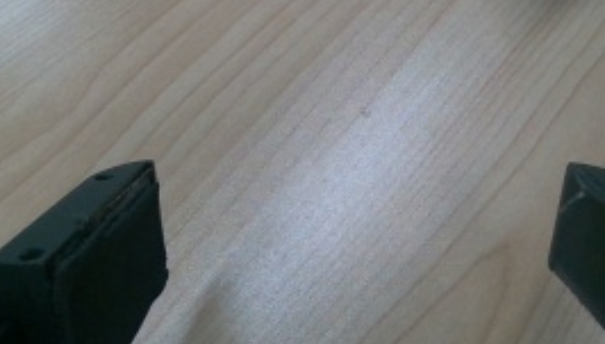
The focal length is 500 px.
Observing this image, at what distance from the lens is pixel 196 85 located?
0.508 feet

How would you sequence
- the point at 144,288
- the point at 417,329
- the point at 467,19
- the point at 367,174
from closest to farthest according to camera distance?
the point at 144,288, the point at 417,329, the point at 367,174, the point at 467,19

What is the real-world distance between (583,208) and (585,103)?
0.074m

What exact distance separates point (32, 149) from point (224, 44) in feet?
0.213

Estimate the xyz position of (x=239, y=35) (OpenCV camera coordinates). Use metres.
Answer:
(-0.020, -0.044, 0.164)

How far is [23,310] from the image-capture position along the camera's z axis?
0.222 feet

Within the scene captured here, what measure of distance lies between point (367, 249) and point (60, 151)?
0.302ft

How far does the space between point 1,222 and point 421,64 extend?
12.9 centimetres

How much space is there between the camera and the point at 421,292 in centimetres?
12.0

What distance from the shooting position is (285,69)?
156 mm

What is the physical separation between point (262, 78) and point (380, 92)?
3.7 centimetres

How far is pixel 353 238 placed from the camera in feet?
0.420

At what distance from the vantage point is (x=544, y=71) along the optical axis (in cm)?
15.1

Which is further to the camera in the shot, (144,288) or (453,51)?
(453,51)

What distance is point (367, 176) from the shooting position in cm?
13.7

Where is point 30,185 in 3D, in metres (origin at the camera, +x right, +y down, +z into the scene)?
(-0.075, 0.004, 0.141)

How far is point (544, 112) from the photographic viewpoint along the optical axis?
0.143 m

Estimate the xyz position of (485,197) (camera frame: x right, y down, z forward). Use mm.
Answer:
(50, 7, 131)

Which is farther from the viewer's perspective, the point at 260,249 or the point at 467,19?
the point at 467,19

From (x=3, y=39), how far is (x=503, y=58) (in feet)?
0.531

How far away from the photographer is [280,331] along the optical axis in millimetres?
118

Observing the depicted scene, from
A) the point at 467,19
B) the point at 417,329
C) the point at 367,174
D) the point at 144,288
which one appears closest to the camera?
the point at 144,288
